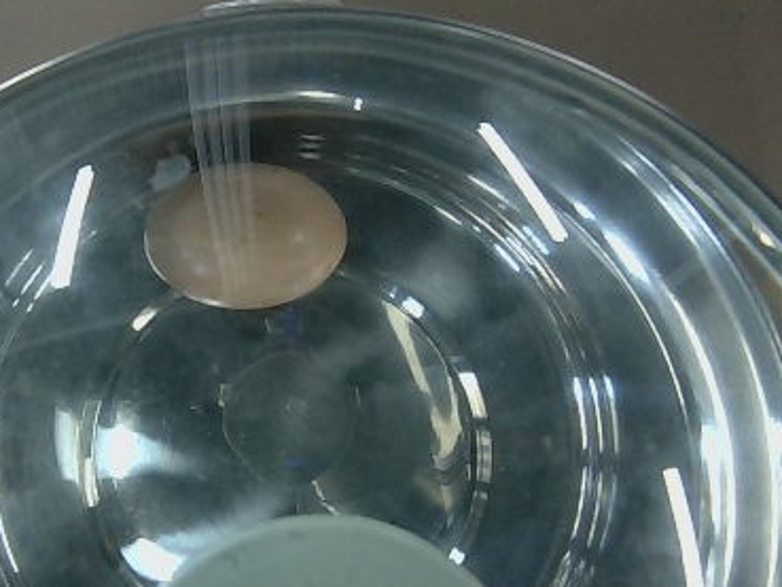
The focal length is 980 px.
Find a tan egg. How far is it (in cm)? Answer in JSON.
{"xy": [244, 236], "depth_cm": 27.4}
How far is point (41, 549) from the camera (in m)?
0.298
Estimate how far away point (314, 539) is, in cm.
16.2
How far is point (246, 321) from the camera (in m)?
0.302
